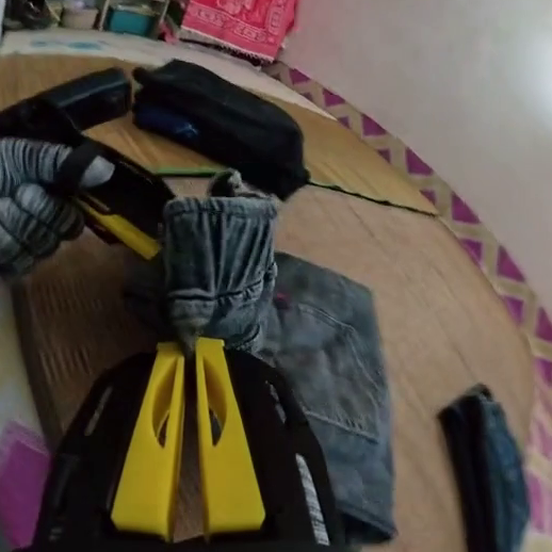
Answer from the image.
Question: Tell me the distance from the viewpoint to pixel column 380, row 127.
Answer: 2041 millimetres

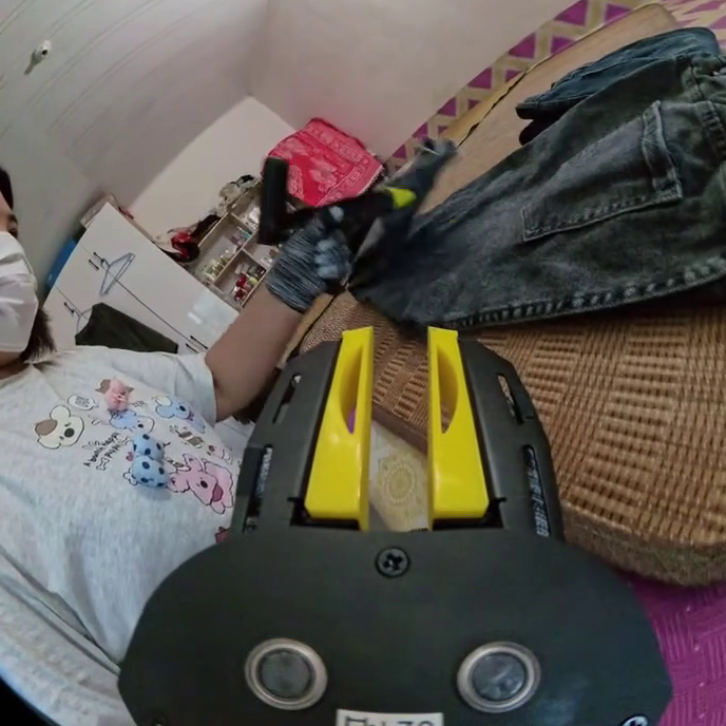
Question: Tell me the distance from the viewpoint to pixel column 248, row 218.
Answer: 2928 millimetres

